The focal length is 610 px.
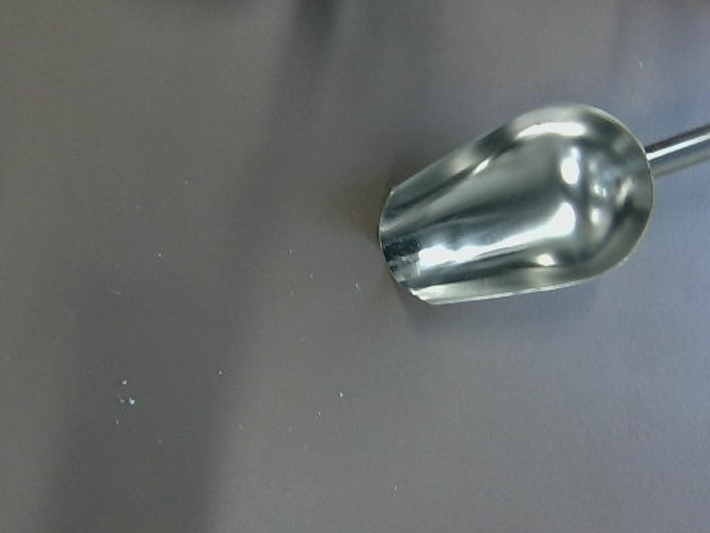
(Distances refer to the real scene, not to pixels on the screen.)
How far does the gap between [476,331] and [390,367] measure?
5.5cm

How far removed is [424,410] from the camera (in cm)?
35.9

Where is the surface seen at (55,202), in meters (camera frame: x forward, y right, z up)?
(0.341, -0.169, 0.036)

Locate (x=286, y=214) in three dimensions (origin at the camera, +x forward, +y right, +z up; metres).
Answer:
(0.355, -0.040, 0.030)

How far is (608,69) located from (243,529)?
34.8 centimetres

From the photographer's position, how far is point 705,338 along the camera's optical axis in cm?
37.9

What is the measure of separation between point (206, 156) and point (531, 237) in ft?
0.623

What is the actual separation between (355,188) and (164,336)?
5.46 inches

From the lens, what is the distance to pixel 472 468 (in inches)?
14.18

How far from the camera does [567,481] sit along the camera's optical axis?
0.366 m

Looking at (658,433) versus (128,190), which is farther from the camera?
(658,433)

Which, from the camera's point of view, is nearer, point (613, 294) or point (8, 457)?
point (8, 457)

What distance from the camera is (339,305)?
356 millimetres

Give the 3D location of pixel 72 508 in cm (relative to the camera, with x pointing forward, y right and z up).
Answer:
(33.5, -15.4, -13.2)

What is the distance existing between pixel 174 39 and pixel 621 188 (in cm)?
26.8

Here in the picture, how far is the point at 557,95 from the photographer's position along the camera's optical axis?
378 millimetres

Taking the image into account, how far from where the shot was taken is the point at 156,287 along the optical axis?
1.132 ft

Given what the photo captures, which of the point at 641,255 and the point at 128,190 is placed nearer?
the point at 128,190

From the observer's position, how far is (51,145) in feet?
1.124

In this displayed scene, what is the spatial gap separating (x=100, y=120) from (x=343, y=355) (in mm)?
194

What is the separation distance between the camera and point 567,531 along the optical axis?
1.197 ft
